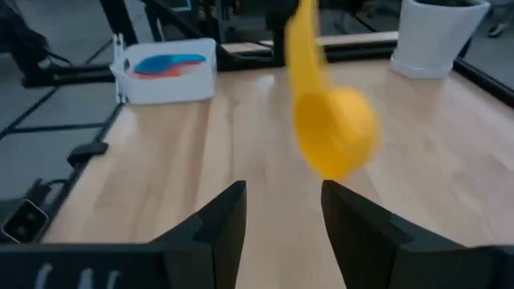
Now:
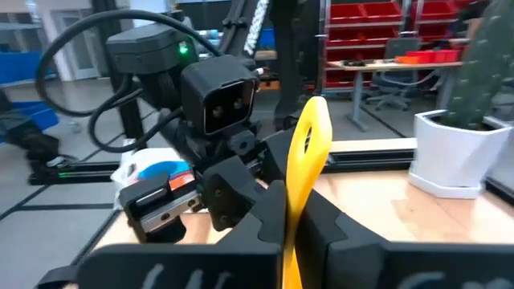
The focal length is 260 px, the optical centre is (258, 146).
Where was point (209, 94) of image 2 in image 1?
moved
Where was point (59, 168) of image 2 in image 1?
[52, 69]
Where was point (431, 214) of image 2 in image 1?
[404, 91]
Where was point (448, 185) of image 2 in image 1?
[423, 66]
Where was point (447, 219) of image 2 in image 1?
[417, 94]
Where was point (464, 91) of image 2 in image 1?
out of view
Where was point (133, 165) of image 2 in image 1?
[127, 61]
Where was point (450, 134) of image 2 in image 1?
[432, 12]
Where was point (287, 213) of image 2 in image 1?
on the gripper
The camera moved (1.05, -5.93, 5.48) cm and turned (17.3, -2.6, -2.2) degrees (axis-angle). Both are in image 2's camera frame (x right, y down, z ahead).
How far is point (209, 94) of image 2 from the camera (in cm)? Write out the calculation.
Match in image 1: it moved, so can't triangulate
Estimated depth ~ 16.6 cm
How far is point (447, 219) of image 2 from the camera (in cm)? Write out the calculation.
Match in image 1: (417, 94)
Lens distortion: small
Without the rotation = (417, 94) rotated by (-17.3, 2.6, 2.2) degrees = (432, 179)
Disparity in y = 179 - 219 = -40 px
Pixels from centre = 179 - 146 = 33 px
Depth = (focal length * move down - pixels from centre * move ahead) / disparity = (260 * (-5.93) - 33 * 5.48) / (-40) = (-1541.8 - 180.84) / (-40) = -1722.64 / (-40) = 43.1 cm
